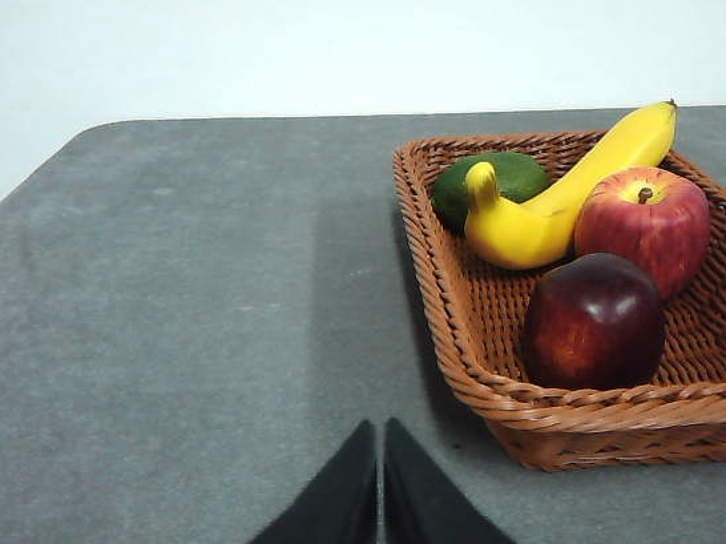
> Would pixel 265,197 be more than 700 millimeters from the camera in this shot?
no
> Estimate depth: pixel 293,520. No need to be exact. Reply in plain English.
That's 83 millimeters.
> Let me know the depth of pixel 482,346. No need to be exact. Reply in plain English.
Roughly 316 millimeters from the viewpoint.
> Report the depth value at pixel 438,112. No need to be exact. Reply in plain English.
Maybe 708 millimeters.
